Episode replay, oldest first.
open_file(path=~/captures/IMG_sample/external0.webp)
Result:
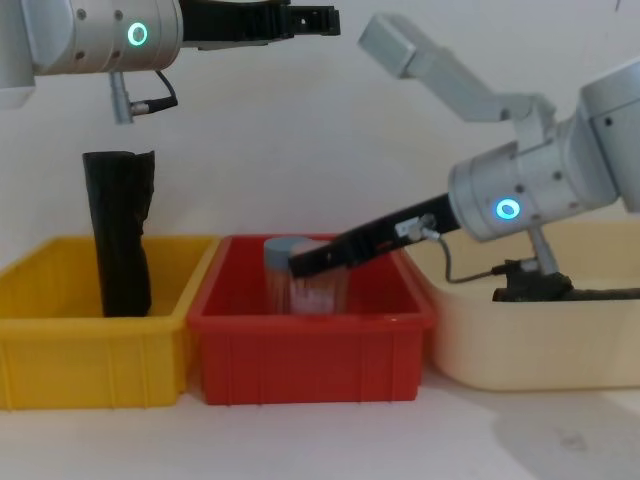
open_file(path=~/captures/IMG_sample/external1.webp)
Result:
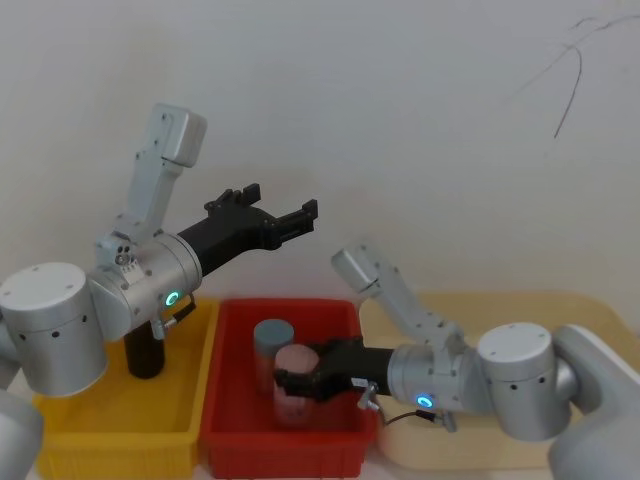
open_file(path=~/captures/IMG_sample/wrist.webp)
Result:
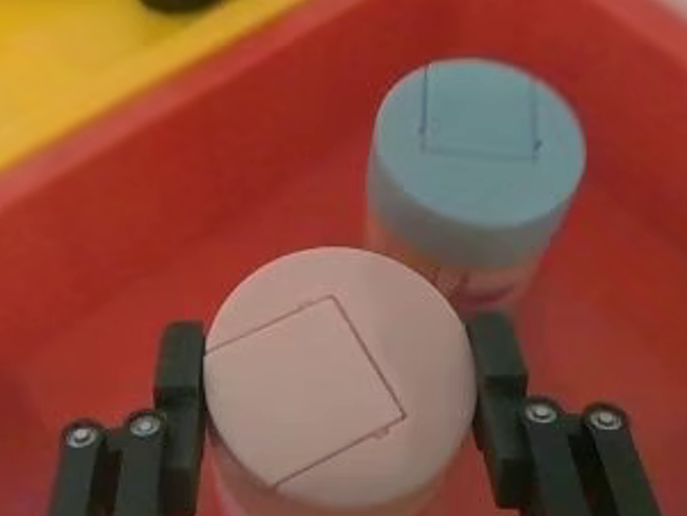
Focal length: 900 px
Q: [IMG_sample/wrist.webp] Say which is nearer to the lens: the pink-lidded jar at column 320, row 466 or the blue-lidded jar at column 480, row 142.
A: the pink-lidded jar
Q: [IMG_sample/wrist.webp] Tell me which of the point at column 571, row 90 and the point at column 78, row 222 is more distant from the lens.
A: the point at column 571, row 90
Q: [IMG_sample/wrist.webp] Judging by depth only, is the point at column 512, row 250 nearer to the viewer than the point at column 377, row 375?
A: no
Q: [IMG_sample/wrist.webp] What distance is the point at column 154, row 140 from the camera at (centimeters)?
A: 23.2 cm
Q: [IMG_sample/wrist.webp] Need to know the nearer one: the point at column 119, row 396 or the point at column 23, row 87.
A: the point at column 119, row 396
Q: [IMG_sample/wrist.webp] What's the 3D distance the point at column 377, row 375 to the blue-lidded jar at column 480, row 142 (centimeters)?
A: 7.1 cm
